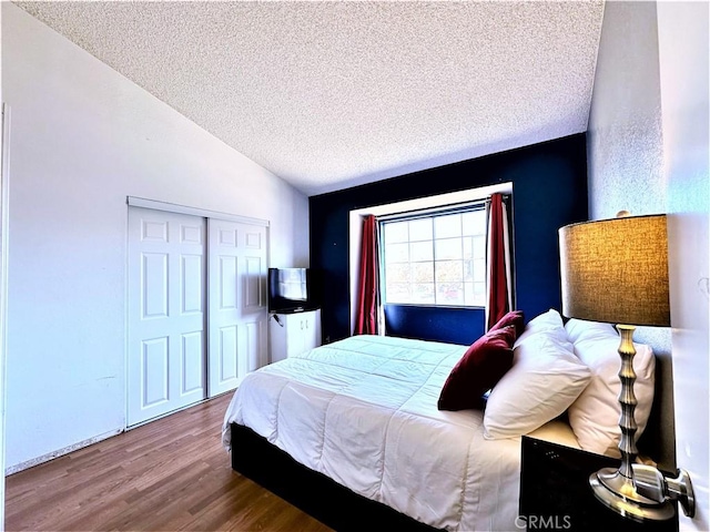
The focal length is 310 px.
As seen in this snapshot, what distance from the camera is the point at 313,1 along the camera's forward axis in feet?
5.98

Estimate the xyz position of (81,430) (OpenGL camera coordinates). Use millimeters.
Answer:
(-2062, -1242, -2338)

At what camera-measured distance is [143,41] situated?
229 cm

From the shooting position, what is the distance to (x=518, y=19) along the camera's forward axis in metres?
1.71

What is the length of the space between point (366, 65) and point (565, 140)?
1.90 meters

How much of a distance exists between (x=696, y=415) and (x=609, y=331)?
4.11 ft

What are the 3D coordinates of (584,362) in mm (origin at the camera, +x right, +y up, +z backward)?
(921, -390, -1247)

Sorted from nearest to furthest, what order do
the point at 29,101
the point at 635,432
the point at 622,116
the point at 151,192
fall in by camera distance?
the point at 635,432, the point at 622,116, the point at 29,101, the point at 151,192

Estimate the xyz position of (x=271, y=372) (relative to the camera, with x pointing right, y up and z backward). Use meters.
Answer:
(-0.53, -0.68, -1.96)

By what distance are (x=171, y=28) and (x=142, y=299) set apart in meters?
2.12

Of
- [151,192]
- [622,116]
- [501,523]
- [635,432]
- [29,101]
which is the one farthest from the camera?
[151,192]

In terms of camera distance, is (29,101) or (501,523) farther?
(29,101)

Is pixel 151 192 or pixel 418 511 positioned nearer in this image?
pixel 418 511

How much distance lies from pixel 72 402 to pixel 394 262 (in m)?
3.56

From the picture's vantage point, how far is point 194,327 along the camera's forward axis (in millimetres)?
3137

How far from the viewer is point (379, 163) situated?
135 inches

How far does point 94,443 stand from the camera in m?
2.38

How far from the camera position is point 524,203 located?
297cm

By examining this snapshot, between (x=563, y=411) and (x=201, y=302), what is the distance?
123 inches

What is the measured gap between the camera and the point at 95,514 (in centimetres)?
167

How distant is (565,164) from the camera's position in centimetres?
278

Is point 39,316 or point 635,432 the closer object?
point 635,432

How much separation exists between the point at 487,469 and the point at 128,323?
2.85m
